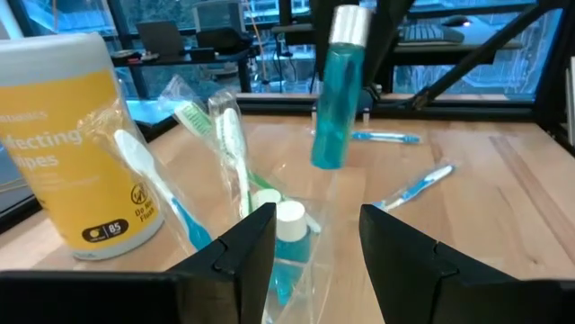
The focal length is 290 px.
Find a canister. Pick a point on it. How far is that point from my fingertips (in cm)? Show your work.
Where the fingertips would meet: at (317, 216), depth ≈ 11.0 cm
Canister: at (76, 145), depth ≈ 25.3 cm
Ahead = object depth - fingertip depth = 25.3 - 11.0 = 14.3 cm
Right of the fingertips ≈ -19.7 cm
Down from the fingertips ≈ -3.6 cm
Straight-line distance = √(ahead² + right² + down²) = √(14.3² + (-19.7)² + (-3.6)²) = 24.6 cm
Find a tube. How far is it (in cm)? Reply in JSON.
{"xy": [339, 90], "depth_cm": 16.1}
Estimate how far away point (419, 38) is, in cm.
94.0
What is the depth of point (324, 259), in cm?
28.5
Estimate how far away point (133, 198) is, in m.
0.306
